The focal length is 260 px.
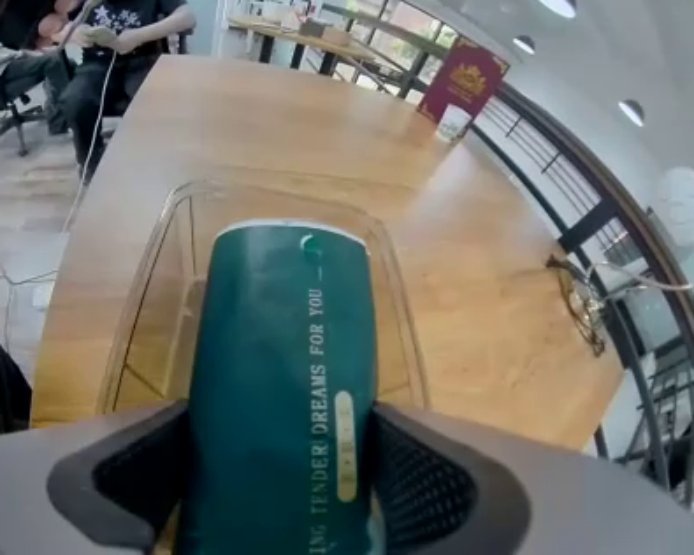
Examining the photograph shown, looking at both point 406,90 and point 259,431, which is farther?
point 406,90

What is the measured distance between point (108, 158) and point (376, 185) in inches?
15.50

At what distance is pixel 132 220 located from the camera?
8.24 inches

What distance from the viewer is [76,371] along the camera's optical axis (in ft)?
0.413

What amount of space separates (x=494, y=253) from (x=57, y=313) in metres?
0.605

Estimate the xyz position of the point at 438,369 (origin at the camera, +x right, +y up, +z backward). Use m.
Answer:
(0.099, -0.096, -0.279)

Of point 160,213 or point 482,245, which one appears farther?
point 482,245

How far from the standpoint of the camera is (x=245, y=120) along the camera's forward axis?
0.385 meters

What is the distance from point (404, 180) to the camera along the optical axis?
0.474m

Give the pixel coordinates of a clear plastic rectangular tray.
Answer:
(143,334)

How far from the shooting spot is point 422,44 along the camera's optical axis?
1.326m

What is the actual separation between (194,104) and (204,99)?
0.111ft

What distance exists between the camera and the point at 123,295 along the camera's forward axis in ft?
0.566

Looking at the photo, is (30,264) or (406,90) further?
(406,90)

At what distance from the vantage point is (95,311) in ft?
0.503

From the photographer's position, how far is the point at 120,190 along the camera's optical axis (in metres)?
0.218

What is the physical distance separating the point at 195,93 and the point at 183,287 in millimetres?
419

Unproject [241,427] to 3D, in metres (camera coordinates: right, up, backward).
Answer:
(-0.030, -0.047, -0.070)
